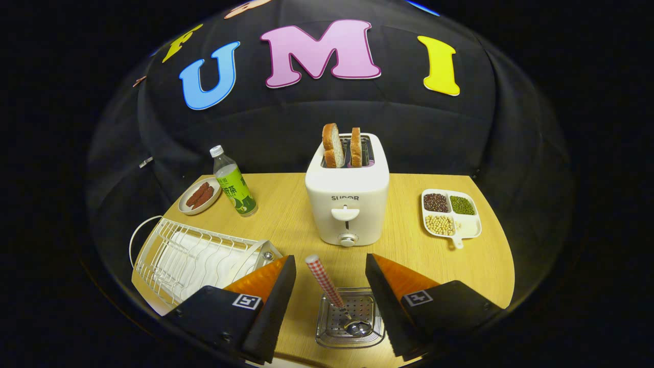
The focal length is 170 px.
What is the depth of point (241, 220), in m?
0.392
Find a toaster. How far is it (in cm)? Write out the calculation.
Pixel: (346, 189)
Endpoints: (307, 192), (387, 187)
Size in the image = sqrt((387 - 307)**2 + (192 - 187)**2) = 80 px
Actual size ~ 10.6 cm
Distance = focal length * actual size / size in the image = 170 * 10.6 / 80 = 22.5 cm
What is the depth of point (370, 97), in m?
0.422
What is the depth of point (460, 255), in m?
0.233
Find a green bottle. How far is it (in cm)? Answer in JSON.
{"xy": [226, 167], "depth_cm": 31.2}
